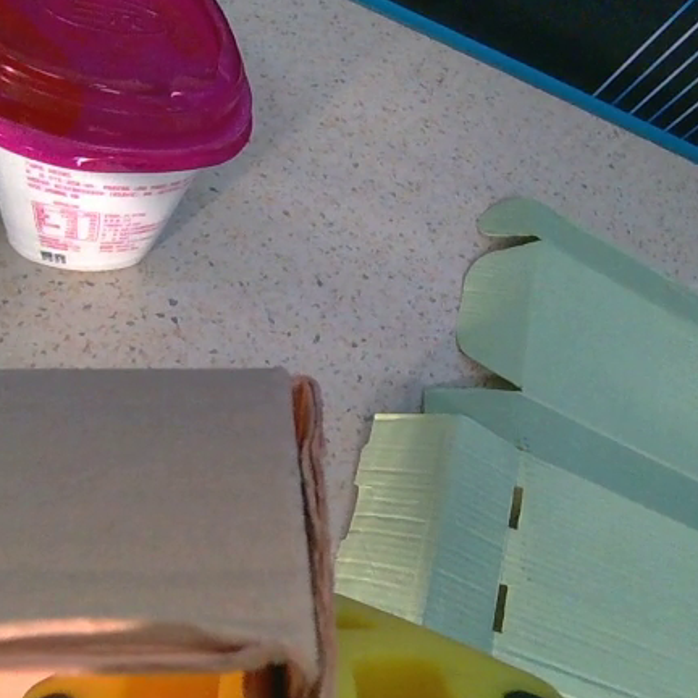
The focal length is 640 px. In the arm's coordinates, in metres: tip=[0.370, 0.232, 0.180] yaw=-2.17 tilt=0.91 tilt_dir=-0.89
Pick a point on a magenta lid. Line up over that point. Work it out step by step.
Magenta lid: at (92, 118)
Spot straight below the gripper: (130, 648)
Error right in the image ≈ -0.038 m
Error up in the image ≈ 0.143 m
Image right, in the arm's axes = (cos(yaw), sin(yaw)) = (cos(-2.17), sin(-2.17)) = (-0.564, -0.826)
Image up, in the arm's axes = (-sin(yaw), cos(yaw)) = (0.826, -0.564)
Move = error right · image right + error up · image up = -0.038 · (-0.564, -0.826) + 0.143 · (0.826, -0.564) = (0.140, -0.049) m
Target = tip + move = (0.370, 0.232) + (0.140, -0.049) = (0.510, 0.183) m
Distance to move = √(0.140² + (-0.049)²) = 0.148 m
Already lined up (within 0.02 m)? 0.148 ≥ 0.02, so no
